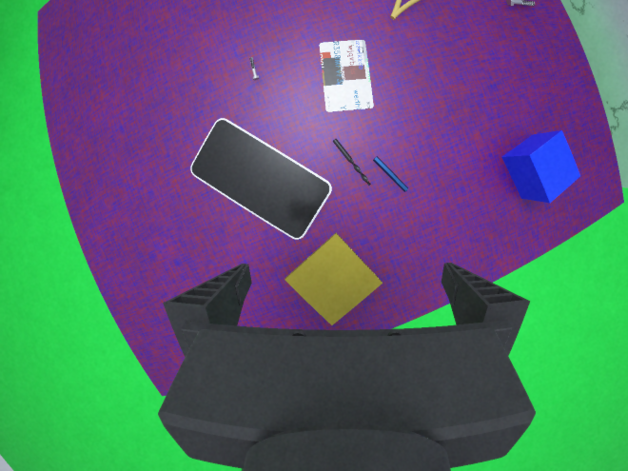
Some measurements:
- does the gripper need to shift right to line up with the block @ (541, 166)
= yes
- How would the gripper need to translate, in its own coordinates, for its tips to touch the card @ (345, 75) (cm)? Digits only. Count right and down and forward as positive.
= 0.0, -11.1, 23.1
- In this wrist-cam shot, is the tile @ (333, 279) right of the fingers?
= no
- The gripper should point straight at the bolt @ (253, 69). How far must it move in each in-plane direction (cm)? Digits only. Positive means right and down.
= -10.5, -12.1
